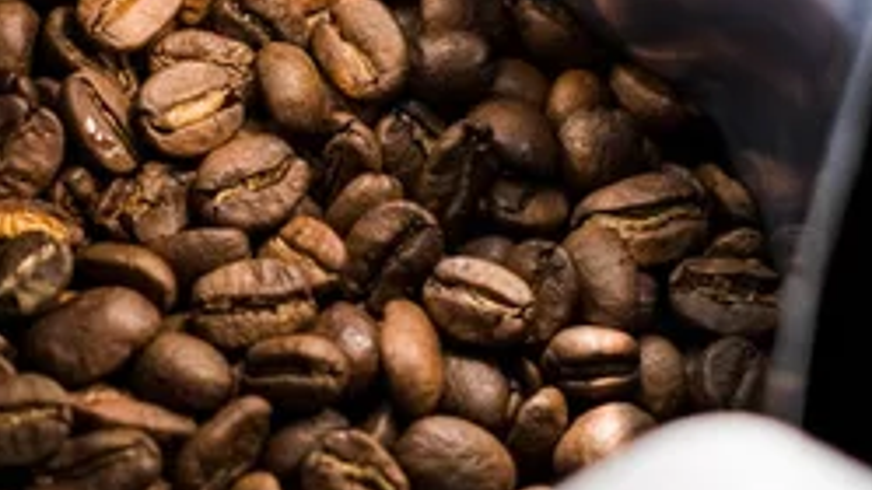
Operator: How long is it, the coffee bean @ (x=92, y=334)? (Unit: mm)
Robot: 11
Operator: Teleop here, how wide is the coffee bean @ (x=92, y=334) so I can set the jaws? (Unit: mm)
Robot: 7
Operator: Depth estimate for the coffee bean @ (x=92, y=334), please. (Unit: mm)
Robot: 290
